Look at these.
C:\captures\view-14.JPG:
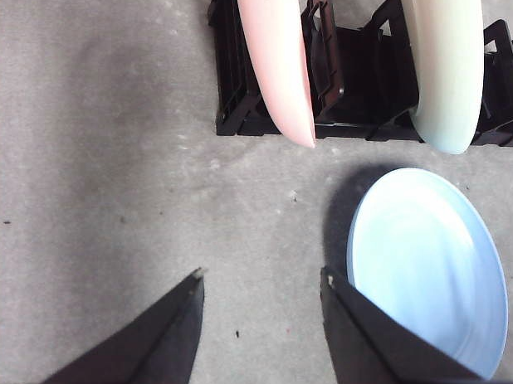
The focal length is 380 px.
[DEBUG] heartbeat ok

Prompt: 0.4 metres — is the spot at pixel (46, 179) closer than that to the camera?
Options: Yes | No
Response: Yes

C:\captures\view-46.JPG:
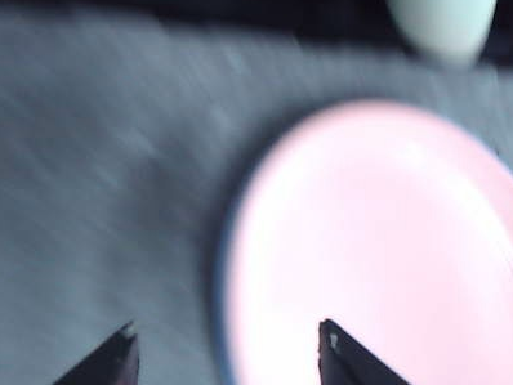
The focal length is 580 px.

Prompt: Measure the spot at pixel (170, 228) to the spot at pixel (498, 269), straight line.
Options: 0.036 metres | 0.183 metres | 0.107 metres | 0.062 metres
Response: 0.183 metres

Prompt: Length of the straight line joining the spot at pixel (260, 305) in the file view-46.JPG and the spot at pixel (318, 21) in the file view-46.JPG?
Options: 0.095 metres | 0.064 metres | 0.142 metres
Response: 0.142 metres

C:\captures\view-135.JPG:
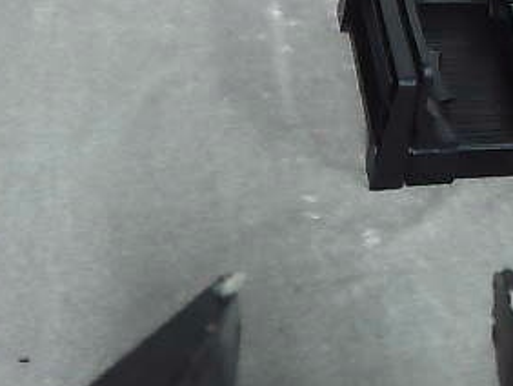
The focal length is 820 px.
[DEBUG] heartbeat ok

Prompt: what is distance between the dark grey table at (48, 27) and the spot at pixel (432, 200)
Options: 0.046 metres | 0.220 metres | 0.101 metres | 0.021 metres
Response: 0.220 metres

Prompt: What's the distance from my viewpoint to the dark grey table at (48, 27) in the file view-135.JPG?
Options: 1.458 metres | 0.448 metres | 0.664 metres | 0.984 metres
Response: 0.448 metres

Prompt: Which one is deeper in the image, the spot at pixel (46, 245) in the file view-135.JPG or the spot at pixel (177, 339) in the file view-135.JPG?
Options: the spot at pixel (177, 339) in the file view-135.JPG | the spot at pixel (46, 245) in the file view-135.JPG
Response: the spot at pixel (46, 245) in the file view-135.JPG

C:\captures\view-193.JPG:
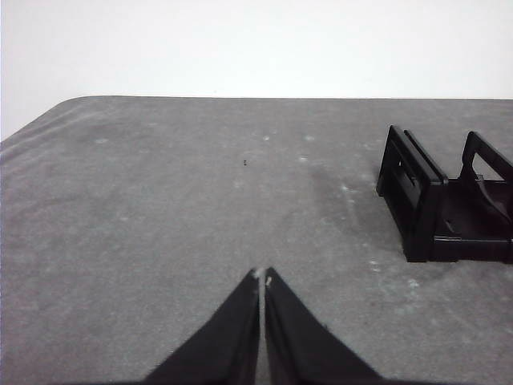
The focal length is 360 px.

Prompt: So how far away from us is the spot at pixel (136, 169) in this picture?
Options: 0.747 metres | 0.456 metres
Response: 0.456 metres

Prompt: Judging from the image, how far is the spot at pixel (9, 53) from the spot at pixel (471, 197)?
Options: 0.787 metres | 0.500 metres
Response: 0.787 metres

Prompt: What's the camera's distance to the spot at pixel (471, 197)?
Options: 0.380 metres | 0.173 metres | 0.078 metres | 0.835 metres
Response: 0.380 metres

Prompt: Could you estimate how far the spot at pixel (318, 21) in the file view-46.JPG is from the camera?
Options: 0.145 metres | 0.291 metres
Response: 0.291 metres

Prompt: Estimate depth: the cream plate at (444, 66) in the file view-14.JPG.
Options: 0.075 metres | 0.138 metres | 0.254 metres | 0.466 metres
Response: 0.254 metres

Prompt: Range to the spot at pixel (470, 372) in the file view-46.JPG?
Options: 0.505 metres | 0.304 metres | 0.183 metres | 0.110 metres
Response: 0.304 metres

